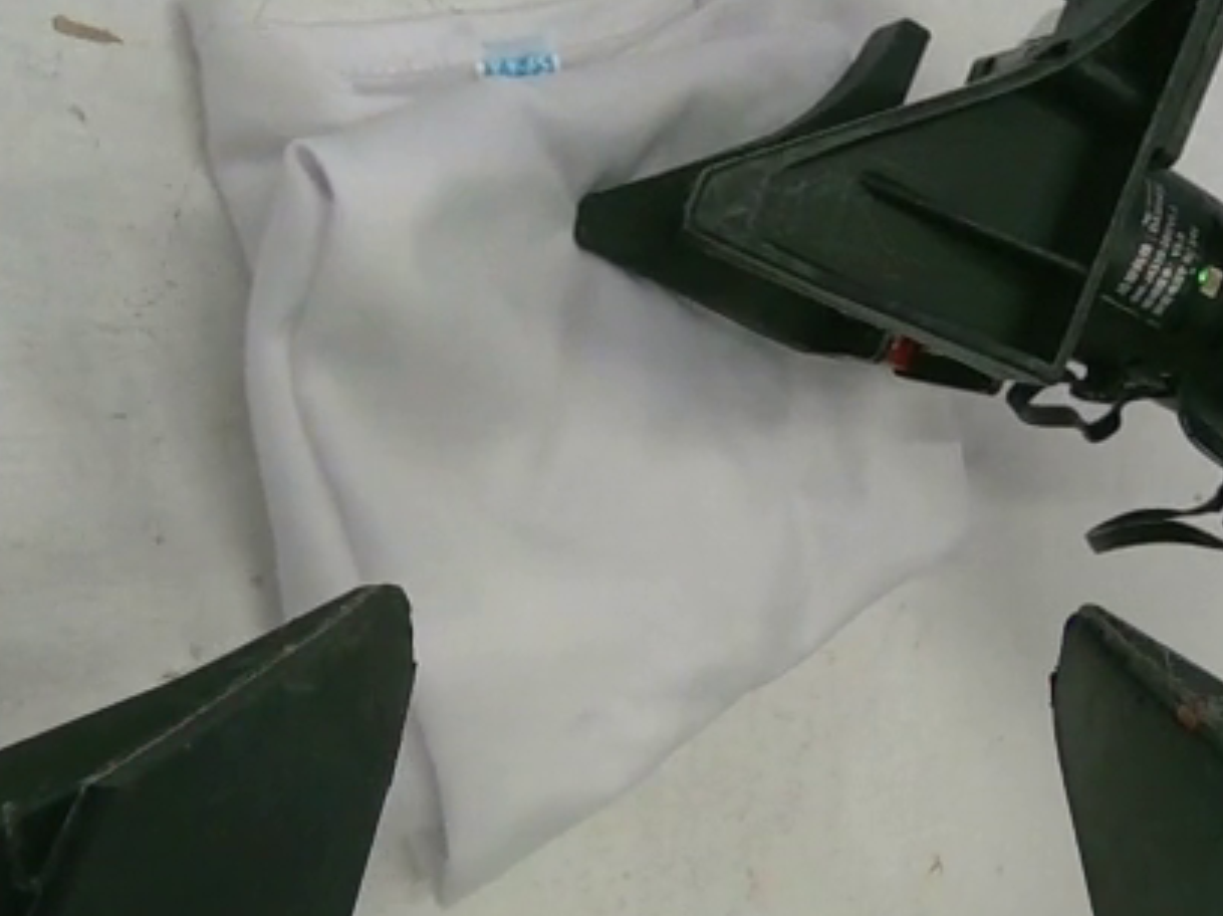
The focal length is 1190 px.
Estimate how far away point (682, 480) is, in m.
0.321
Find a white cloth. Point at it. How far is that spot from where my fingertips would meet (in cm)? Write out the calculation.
Where the fingertips would meet: pixel (728, 623), depth ≈ 14.9 cm
White cloth: pixel (631, 504), depth ≈ 31.1 cm
Ahead = object depth - fingertip depth = 31.1 - 14.9 = 16.2 cm
Right of the fingertips ≈ -3.1 cm
Down from the fingertips ≈ -1.2 cm
Total distance = sqrt(ahead^2 + right^2 + down^2) = sqrt(16.2^2 + (-3.1)^2 + (-1.2)^2) = 16.5 cm
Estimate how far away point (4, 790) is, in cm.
8.4
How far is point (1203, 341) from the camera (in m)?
0.303
